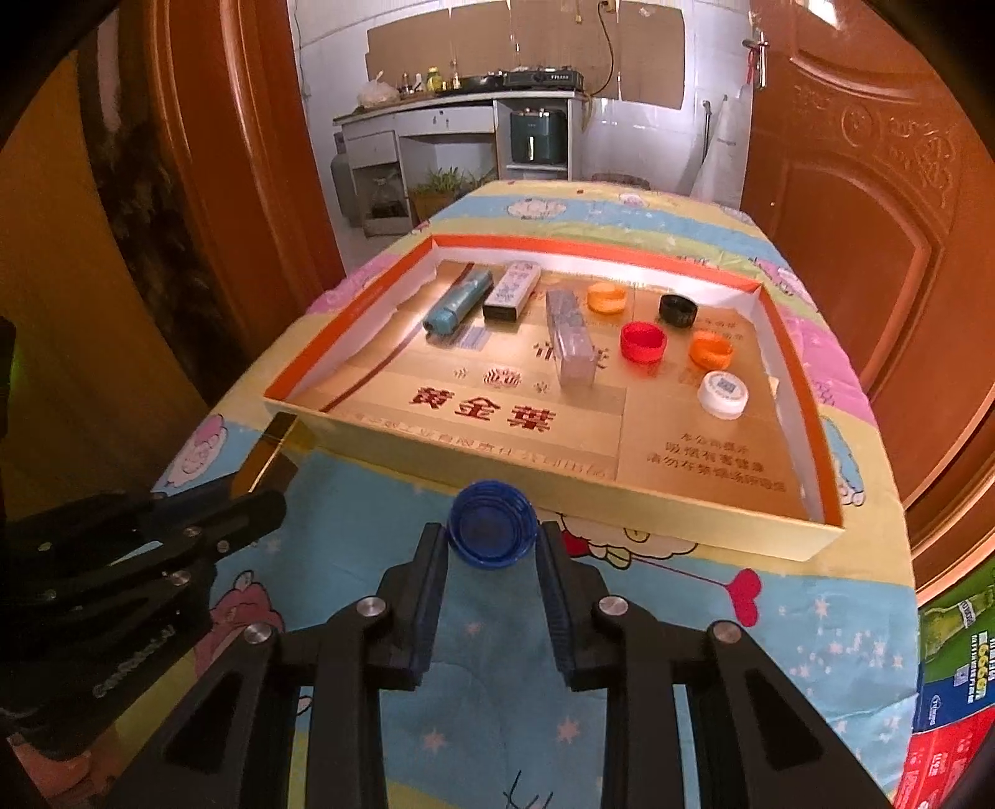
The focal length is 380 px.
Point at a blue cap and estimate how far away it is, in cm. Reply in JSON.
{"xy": [493, 526], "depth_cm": 12.2}
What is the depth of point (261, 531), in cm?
12.7
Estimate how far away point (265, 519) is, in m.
0.130
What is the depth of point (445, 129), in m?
1.329
